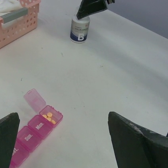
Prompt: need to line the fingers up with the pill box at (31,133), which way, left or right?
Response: left

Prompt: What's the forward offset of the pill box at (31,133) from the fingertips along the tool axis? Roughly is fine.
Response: roughly 3 centimetres

